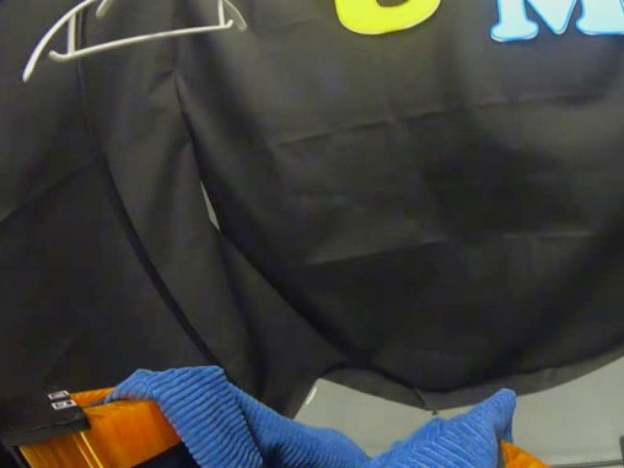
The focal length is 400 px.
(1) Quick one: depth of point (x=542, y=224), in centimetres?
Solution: Maybe 90.5 cm.
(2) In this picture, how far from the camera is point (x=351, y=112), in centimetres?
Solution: About 99.8 cm.
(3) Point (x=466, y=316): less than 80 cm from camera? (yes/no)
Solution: No.
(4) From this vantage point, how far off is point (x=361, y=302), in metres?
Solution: I'd say 1.282 m.
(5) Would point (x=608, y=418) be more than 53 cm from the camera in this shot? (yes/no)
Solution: Yes.
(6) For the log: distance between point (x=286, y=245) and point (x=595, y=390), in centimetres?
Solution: Roughly 116.6 cm.
